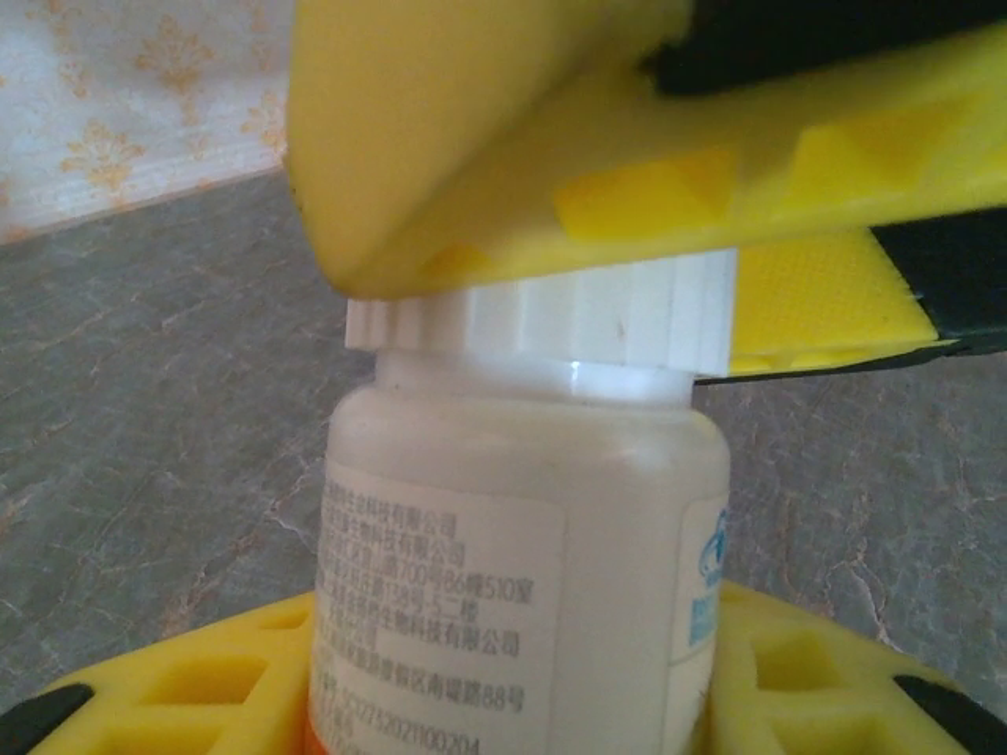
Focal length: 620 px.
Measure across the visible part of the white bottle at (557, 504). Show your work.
Real size ≈ 4.0 cm
Endpoints: (324, 497), (723, 509)
Apparent size = √((723 - 324)² + (509 - 497)²) = 399 px
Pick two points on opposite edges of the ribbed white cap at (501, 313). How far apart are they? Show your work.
Real size ≈ 4.0 cm
Endpoints: (350, 313), (732, 313)
Apparent size = 732 - 350 = 382 px
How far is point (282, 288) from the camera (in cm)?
42.9
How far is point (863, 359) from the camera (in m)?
0.087
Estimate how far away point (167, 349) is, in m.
0.370
